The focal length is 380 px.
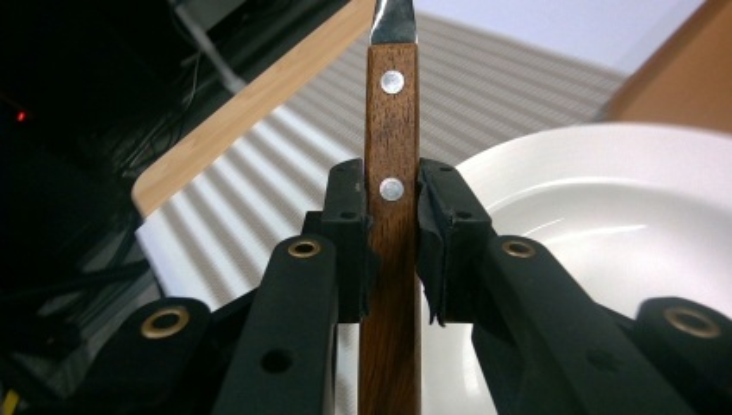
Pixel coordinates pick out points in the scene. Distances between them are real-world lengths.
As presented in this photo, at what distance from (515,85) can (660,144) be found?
0.371ft

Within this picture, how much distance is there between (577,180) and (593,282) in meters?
0.049

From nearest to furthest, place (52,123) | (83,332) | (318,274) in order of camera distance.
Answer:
1. (318,274)
2. (83,332)
3. (52,123)

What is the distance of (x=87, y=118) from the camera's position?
1473mm

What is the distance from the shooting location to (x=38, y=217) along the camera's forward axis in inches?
51.72

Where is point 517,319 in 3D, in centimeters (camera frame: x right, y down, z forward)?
(2.5, 1.9, 6.3)

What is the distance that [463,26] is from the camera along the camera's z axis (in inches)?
12.54

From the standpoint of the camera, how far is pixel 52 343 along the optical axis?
1.188m

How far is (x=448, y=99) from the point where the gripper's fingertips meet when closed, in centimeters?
19.4

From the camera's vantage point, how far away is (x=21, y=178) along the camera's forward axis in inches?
50.35

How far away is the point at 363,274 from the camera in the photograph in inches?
3.34

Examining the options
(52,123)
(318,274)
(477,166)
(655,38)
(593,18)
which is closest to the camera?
(318,274)

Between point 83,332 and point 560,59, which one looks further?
point 83,332

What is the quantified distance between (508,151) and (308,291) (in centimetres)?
16.2

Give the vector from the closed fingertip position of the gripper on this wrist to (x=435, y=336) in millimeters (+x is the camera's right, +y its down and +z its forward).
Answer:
(28, 65, 68)

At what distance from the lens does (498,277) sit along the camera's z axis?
0.234 feet

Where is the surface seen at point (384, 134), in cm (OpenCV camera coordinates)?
(0.5, -2.2, 11.0)

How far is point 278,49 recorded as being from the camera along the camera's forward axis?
4.929 feet

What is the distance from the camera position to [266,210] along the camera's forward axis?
0.905 ft

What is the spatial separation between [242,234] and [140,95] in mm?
1511

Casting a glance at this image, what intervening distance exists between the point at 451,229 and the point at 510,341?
0.025m

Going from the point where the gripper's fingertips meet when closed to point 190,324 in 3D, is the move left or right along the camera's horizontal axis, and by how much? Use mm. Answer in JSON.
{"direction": "left", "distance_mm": 34}

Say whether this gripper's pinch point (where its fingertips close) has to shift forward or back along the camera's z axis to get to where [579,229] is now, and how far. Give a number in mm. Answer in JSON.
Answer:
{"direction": "forward", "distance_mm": 78}

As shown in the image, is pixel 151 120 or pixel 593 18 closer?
pixel 593 18

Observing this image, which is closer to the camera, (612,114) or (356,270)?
(356,270)

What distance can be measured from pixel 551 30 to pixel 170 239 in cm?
33.5

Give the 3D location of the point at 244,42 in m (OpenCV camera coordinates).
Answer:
(-0.524, -0.709, 1.601)
